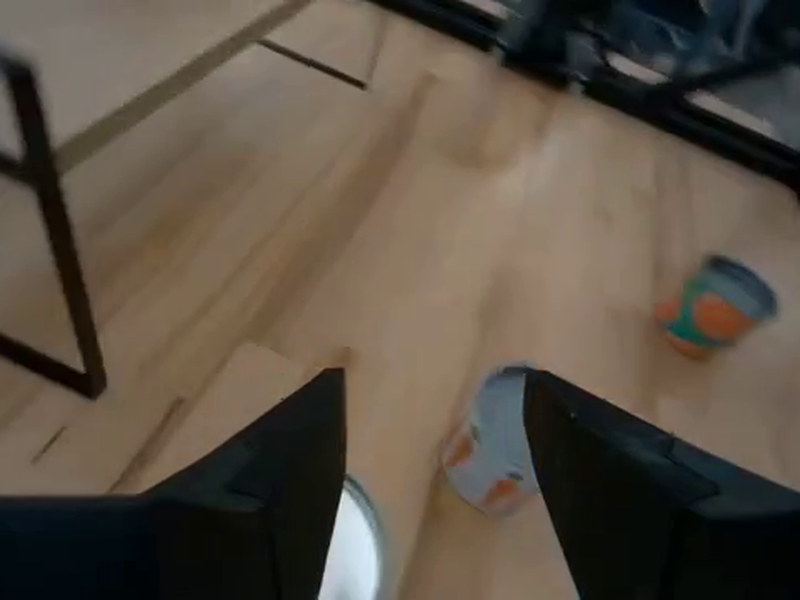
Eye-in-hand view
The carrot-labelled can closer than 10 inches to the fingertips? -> Yes.
